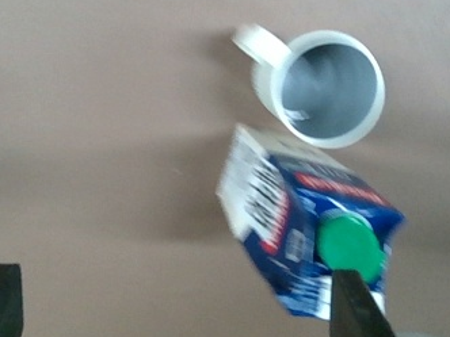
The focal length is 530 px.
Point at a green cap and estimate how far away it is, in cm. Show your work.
Position in the image: (349, 245)
Edges: (317, 233), (384, 257)
Size in pixels = √((384 - 317)² + (257 - 233)²) = 71 px
Actual size ≈ 3.5 cm
Distance = focal length × actual size / size in pixels = 530 × 3.5 / 71 = 26.1 cm
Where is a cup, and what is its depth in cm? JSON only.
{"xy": [319, 80], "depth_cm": 47.4}
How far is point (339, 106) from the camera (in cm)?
44.3
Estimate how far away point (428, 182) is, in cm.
50.3
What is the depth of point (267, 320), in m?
0.509
